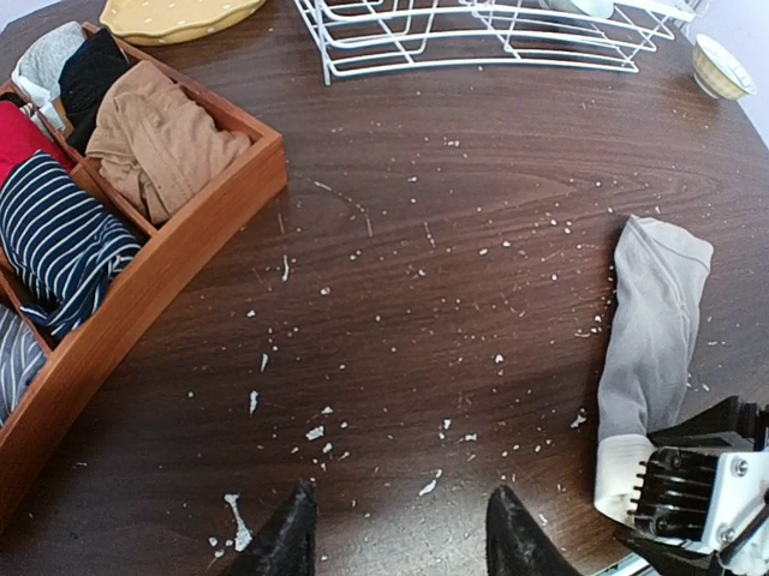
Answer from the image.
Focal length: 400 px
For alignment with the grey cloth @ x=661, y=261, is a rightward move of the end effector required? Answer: yes
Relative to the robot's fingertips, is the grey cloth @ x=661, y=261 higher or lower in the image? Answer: higher
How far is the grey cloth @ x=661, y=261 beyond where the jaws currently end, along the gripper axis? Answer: 19 centimeters
